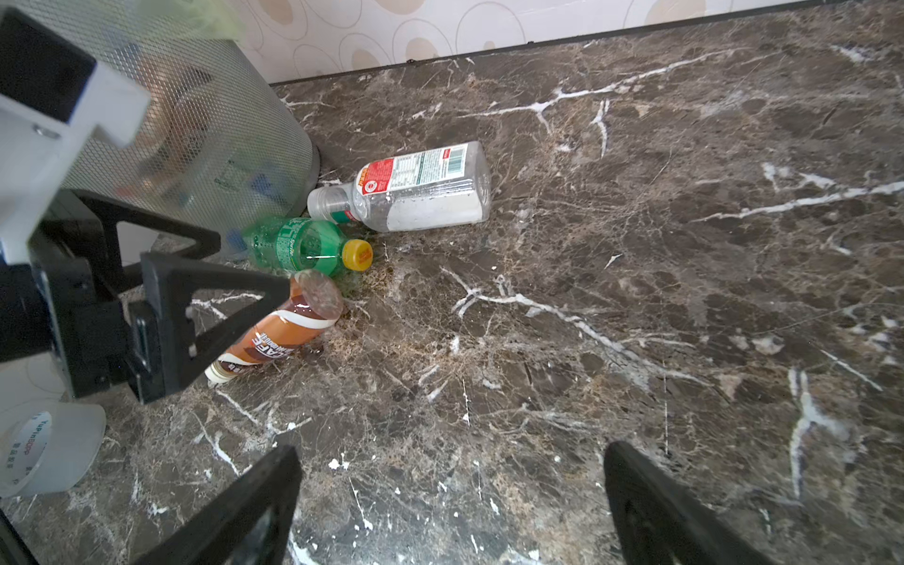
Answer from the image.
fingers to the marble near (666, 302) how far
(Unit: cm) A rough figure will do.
It measures 23 centimetres.
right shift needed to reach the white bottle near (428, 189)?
No.
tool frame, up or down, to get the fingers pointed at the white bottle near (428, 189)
Move up.
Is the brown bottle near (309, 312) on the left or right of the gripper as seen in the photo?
Left, judging by the image.
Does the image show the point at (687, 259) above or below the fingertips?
The point at (687, 259) appears above the fingertips in the image.
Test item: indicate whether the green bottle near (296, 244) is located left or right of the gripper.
My answer: left.
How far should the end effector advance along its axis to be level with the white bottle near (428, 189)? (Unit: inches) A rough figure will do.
Approx. 9 inches.
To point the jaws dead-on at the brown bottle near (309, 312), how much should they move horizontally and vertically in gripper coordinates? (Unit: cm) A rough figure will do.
The gripper should go 13 centimetres to the left and 7 centimetres down.
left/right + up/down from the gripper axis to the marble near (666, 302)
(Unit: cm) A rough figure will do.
Aligning the claw with the marble near (666, 302) in gripper coordinates takes 17 centimetres to the right and 4 centimetres down.
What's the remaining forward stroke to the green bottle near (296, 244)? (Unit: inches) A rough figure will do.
Roughly 9 inches ahead of the tips.
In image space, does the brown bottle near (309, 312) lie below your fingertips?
No.
